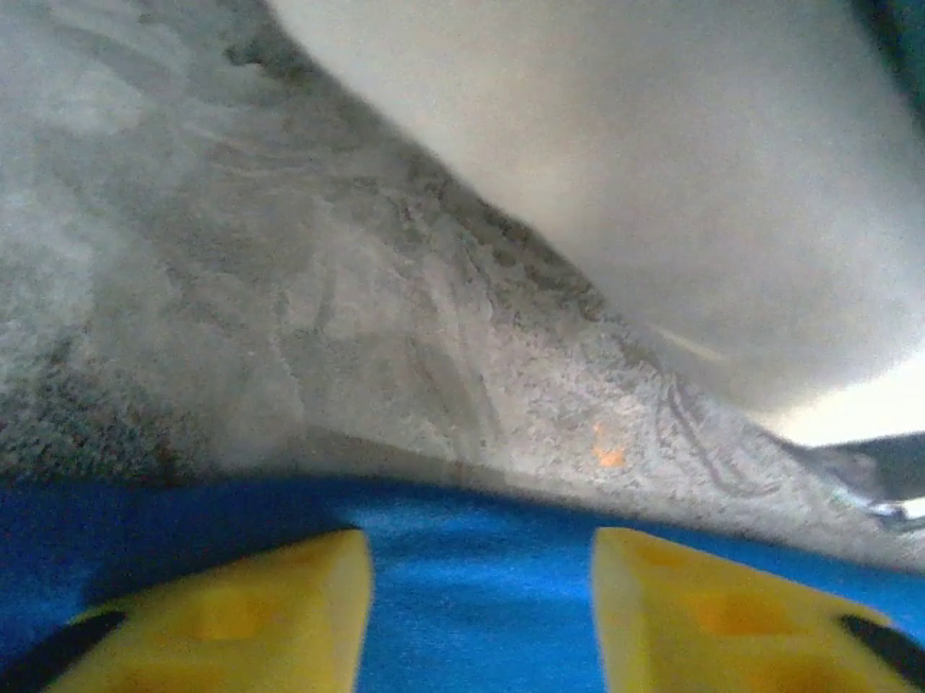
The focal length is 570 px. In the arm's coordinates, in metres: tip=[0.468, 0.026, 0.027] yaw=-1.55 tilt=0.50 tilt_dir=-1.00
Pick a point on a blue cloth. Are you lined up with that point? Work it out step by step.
Blue cloth: at (477, 621)
Going straight down, the gripper lands at: (452, 530)
Gap right in the image: about 0.006 m
Gap up in the image: about -0.023 m
Image right, in the arm's axes = (cos(yaw), sin(yaw)) = (cos(-1.55), sin(-1.55)) = (0.021, -1.000)
Image up, in the arm's axes = (-sin(yaw), cos(yaw)) = (1.000, 0.021)
Move = gap right * image right + gap up * image up = 0.006 * (0.021, -1.000) + (-0.023) * (1.000, 0.021) = (-0.023, -0.006) m
Target = tip + move = (0.468, 0.026) + (-0.023, -0.006) = (0.445, 0.020) m
Distance to move = sqrt((-0.023)^2 + (-0.006)^2) = 0.024 m
Lined up (within 0.02 m)? 0.024 >= 0.02, so no
